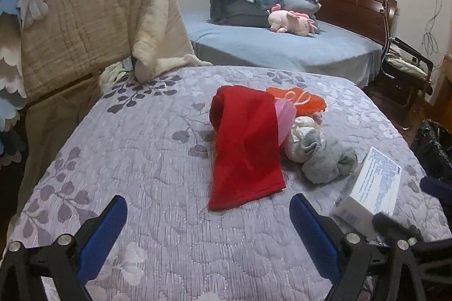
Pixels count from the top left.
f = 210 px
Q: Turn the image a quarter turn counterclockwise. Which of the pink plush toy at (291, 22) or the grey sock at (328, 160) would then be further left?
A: The pink plush toy
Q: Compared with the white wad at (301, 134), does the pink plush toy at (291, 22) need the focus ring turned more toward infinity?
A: Yes
